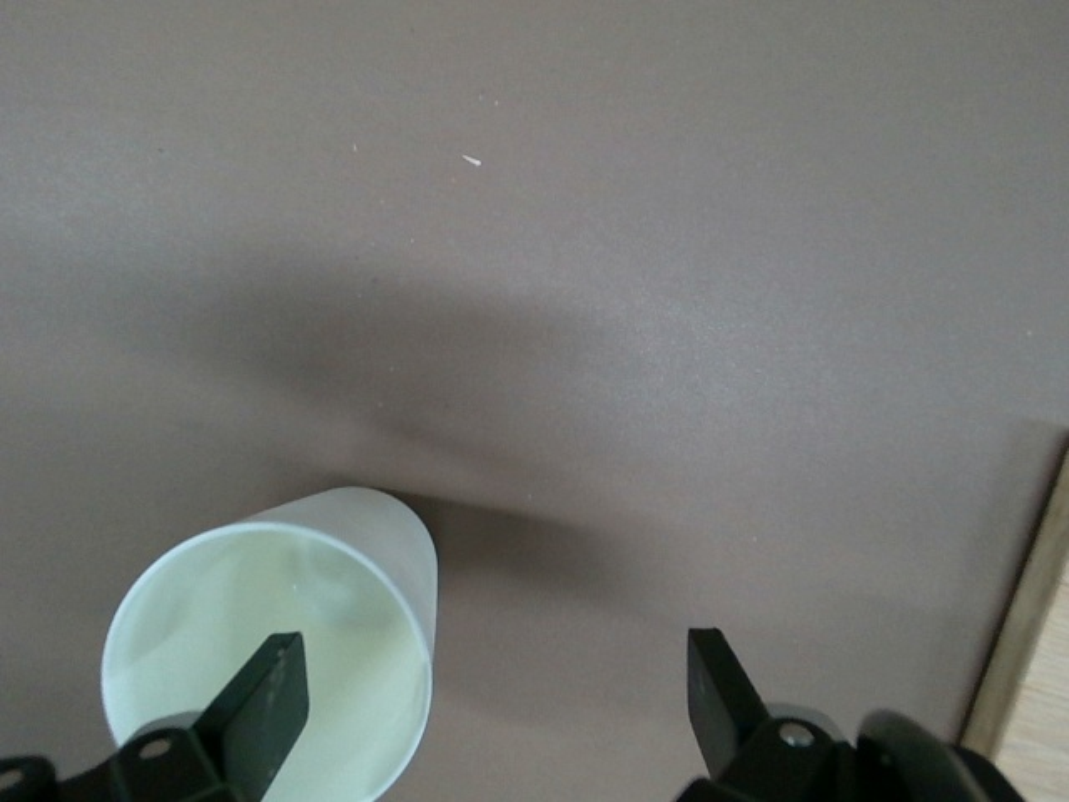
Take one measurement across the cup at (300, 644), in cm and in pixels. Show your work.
True size ≈ 7.5 cm
Opposite edges: (106, 644), (433, 644)
Size in pixels = 433 - 106 = 327 px
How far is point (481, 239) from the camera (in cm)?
21.6
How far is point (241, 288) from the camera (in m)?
0.22
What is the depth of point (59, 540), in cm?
22.5
